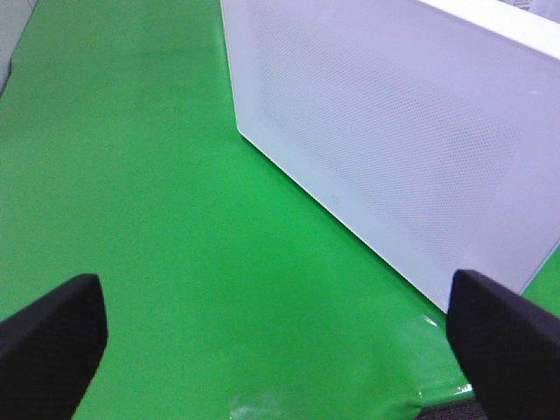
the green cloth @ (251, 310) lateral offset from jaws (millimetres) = left by 21
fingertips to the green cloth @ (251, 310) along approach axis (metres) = 0.23
